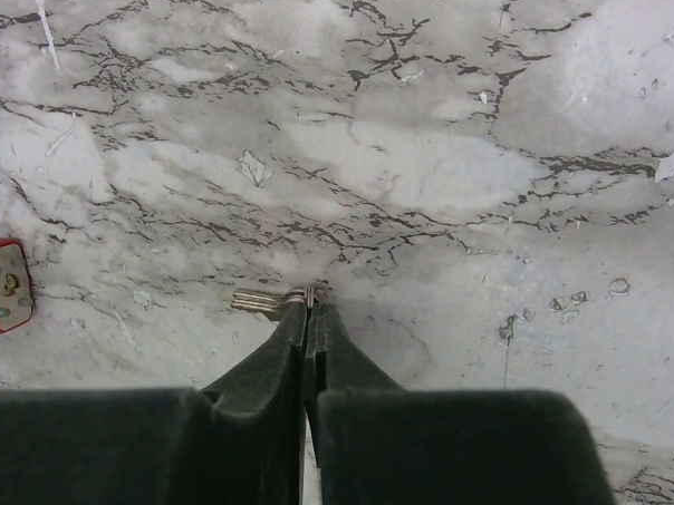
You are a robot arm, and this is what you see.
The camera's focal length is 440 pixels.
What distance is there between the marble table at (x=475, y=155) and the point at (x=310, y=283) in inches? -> 3 inches
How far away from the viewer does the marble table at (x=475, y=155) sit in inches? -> 5 inches
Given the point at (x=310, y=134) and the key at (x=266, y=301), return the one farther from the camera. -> The key at (x=266, y=301)
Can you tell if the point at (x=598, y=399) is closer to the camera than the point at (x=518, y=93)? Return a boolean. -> False
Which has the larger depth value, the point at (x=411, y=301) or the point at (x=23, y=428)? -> The point at (x=411, y=301)
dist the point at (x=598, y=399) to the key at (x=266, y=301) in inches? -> 5 inches
